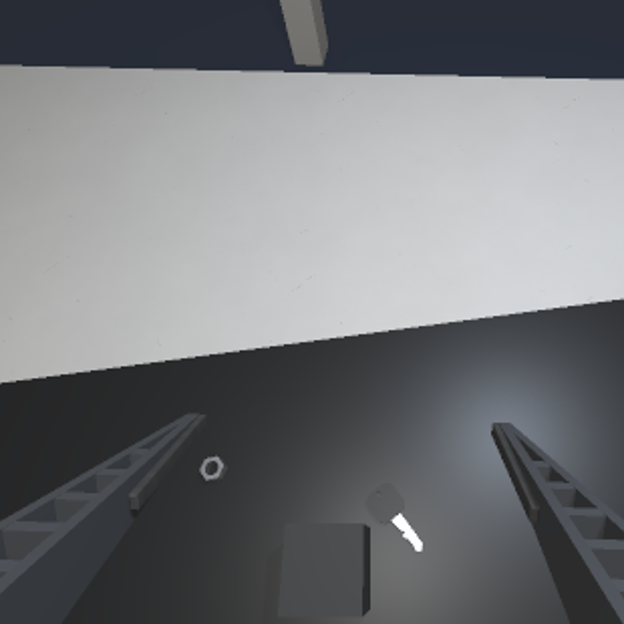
Operator: Find the left/right offset of the nut relative to the tips of the gripper. [cm] No need to be exact.
Robot: 13 cm left.
Operator: Range to the key (cm)? No need to be exact.
Robot: The depth is 35 cm.
Operator: Gripper aimed at the point at (379, 306), within 1 cm? True or false?
Robot: false
Operator: In this camera frame, is the nut above or below where the gripper is pointing, i.e. should it move up or down?
Robot: Camera frame says down.
Operator: I'm aiming for the key: left or right from here?
Robot: Confirmed: right.
